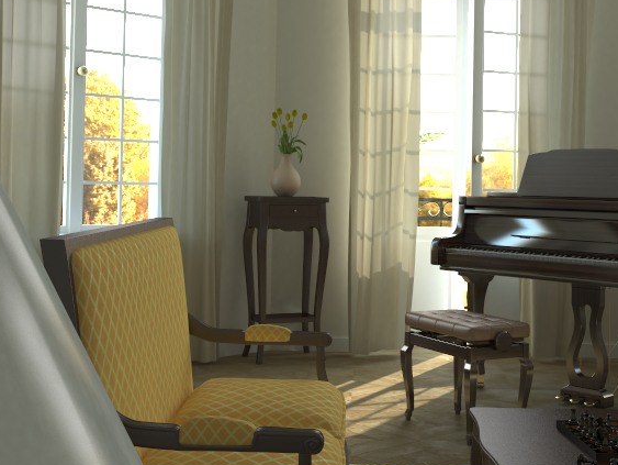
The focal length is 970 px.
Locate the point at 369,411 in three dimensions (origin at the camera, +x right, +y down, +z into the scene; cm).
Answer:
(32, 95, 530)

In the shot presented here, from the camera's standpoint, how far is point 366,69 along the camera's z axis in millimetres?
6841

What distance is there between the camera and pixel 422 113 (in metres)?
7.34

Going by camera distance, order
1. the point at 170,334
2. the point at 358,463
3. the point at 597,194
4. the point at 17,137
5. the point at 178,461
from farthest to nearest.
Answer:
the point at 17,137 → the point at 597,194 → the point at 358,463 → the point at 170,334 → the point at 178,461

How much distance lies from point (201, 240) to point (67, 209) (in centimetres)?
88

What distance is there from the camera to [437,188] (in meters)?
7.36

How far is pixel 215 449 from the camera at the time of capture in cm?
207

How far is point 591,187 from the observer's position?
17.4ft

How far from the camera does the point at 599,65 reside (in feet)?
22.8

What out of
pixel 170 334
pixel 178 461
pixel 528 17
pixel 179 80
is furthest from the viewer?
pixel 528 17

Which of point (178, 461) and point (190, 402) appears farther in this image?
point (190, 402)

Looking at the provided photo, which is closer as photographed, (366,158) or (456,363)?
(456,363)

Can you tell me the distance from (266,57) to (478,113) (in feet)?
5.22

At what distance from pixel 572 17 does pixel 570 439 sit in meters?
4.62

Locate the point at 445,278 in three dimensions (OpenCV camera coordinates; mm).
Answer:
(1029, 345, 7382)

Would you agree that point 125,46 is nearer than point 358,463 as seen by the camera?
No

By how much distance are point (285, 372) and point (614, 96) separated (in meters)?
3.08

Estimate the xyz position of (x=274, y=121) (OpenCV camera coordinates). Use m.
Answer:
(-0.24, -0.77, 6.76)

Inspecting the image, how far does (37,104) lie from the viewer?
18.3 ft

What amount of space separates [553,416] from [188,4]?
409 centimetres

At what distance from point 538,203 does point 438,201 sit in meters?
1.94

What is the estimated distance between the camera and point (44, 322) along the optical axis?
0.91 ft

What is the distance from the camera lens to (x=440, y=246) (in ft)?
18.7
